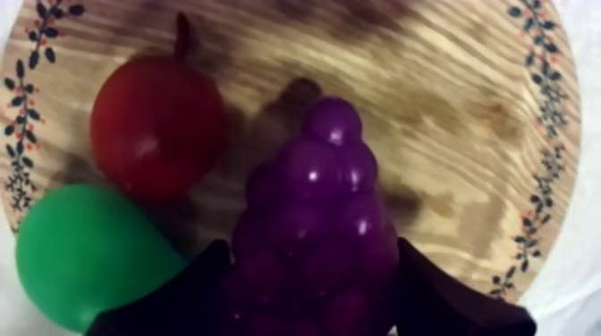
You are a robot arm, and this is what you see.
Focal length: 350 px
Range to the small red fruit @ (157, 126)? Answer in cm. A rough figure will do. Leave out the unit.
10
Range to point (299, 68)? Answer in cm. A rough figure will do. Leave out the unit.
14
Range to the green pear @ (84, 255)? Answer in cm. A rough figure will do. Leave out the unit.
10
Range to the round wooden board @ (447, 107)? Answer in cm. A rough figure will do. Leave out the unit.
15
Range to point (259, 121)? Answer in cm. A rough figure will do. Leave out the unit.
14
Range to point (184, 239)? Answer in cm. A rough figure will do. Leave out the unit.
16
